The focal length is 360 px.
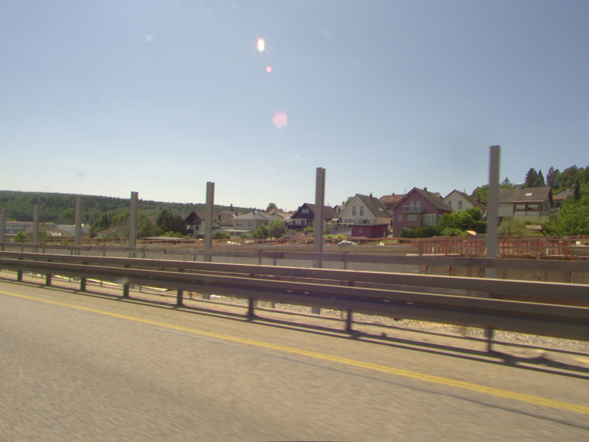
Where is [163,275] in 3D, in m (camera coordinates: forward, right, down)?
(7.62, -2.73, 1.10)

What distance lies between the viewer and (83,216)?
20.0 m

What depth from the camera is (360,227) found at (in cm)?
7173

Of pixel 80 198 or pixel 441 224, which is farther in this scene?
pixel 441 224

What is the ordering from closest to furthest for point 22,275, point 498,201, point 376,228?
point 498,201 < point 22,275 < point 376,228

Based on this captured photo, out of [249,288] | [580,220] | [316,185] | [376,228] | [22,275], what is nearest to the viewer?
[249,288]

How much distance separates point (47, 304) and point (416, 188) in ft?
253

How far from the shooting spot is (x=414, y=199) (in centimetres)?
7738

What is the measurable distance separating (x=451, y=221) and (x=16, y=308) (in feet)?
223

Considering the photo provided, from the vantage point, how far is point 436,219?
74.0 m

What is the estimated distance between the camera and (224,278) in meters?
6.69

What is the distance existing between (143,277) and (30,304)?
232cm

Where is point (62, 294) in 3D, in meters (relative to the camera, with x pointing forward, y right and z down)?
(9.09, -5.77, 1.75)

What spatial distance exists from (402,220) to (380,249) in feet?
161

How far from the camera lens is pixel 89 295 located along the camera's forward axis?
890 centimetres

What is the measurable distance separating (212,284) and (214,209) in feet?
25.7

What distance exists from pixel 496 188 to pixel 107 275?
9698 millimetres

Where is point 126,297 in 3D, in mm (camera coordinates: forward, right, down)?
(8641, -3967, 1735)

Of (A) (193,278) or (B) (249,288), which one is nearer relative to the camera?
(B) (249,288)

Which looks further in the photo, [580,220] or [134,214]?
[580,220]

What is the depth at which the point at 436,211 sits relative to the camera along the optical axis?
7415 centimetres

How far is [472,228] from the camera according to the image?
68118mm

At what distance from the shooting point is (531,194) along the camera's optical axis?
254 feet
